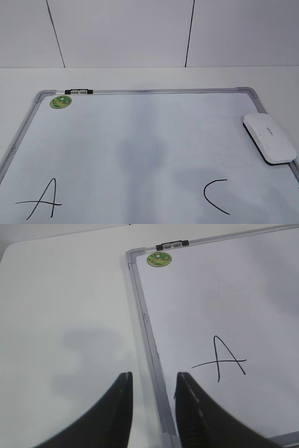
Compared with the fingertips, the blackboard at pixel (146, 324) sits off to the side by 0.01 meters left.
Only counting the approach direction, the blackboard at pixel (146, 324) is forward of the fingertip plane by 0.26 meters.
